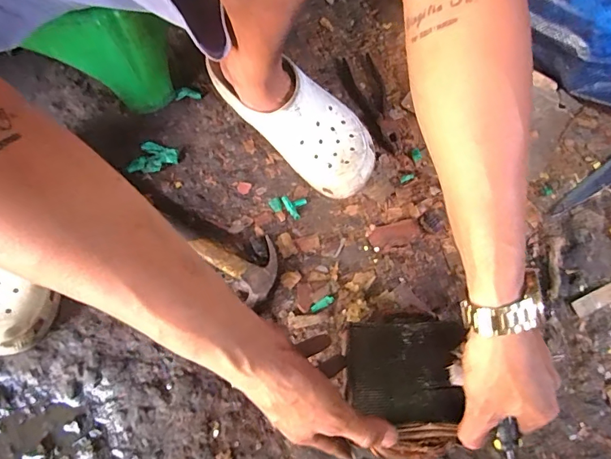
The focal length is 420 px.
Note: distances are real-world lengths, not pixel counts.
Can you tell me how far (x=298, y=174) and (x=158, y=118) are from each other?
21.9 cm

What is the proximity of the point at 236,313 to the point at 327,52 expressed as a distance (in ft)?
1.616

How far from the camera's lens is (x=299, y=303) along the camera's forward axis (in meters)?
0.503

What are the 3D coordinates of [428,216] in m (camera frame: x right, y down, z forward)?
(0.160, -0.016, 0.535)

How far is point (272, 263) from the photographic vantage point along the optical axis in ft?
1.652

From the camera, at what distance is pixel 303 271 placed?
0.523m

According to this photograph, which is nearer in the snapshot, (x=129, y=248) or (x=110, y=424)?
(x=129, y=248)

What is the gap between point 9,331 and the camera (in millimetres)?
468

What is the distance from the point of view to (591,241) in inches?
19.74

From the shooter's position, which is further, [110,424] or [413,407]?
[110,424]

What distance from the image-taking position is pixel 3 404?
48.7cm

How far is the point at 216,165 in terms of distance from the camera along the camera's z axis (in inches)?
23.30

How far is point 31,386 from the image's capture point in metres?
0.494

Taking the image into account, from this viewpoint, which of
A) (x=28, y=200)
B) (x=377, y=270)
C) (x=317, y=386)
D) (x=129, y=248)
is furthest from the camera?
(x=377, y=270)

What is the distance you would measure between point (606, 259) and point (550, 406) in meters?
0.285

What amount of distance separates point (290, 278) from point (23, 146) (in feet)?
1.032

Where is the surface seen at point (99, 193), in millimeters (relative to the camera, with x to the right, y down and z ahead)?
(-129, -23, 278)

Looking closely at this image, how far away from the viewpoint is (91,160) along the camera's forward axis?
0.942ft

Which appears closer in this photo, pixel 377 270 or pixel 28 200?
pixel 28 200

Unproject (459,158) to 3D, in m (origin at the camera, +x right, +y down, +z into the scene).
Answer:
(0.110, -0.050, 0.293)

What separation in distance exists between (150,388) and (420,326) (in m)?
0.301

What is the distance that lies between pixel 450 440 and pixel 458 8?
1.146ft

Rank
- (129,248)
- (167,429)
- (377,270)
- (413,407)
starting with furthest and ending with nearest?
(377,270) → (167,429) → (413,407) → (129,248)
